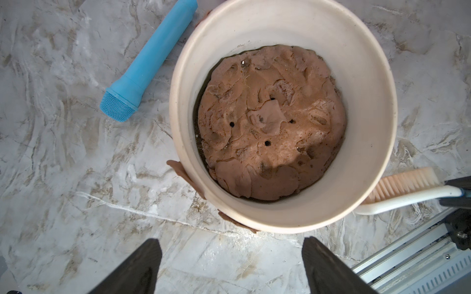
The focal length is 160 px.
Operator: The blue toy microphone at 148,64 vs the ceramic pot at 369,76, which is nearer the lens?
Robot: ceramic pot
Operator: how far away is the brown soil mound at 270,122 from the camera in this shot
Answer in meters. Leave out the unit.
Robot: 0.196
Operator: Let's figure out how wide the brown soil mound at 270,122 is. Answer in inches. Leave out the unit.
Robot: 6.7
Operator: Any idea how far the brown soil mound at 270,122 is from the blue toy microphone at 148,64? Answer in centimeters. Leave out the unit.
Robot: 22.2
